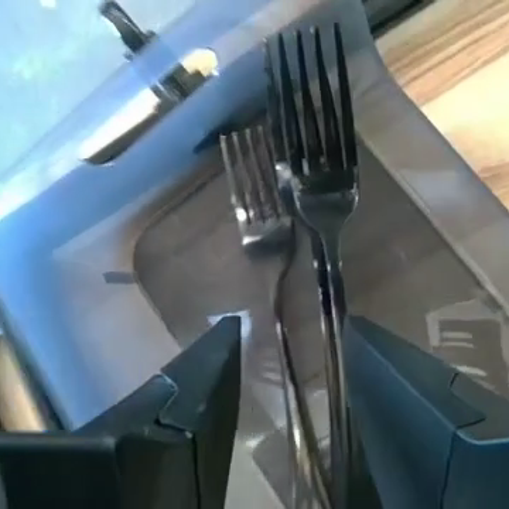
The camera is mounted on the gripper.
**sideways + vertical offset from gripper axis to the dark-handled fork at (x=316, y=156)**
Move 1.2cm to the right and 3.3cm up.

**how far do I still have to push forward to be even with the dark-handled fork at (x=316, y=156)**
Around 7.4cm forward.

